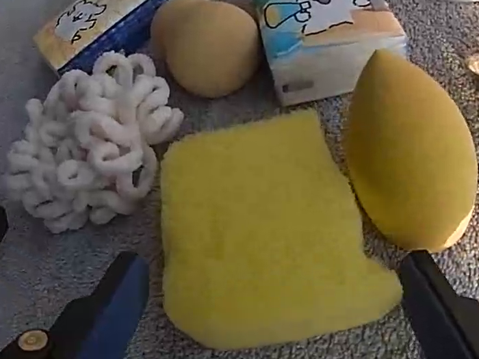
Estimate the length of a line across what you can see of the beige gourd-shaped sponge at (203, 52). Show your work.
Physical size ≈ 3.8 cm
Edge pixels: (193, 94), (216, 0)
Apparent size = √((216 − 193)² + (94 − 0)²) = 97 px
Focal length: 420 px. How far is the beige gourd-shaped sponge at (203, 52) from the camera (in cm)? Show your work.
Depth = focal length × physical size ÷ apparent size = 420 × 3.8 ÷ 97 = 16.5 cm
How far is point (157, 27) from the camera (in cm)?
17.3
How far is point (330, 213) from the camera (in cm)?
11.1
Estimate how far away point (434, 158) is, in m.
0.106
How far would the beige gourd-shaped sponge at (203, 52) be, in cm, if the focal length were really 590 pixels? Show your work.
Depth = focal length × physical size ÷ apparent size = 590 × 3.8 ÷ 97 = 23.1 cm
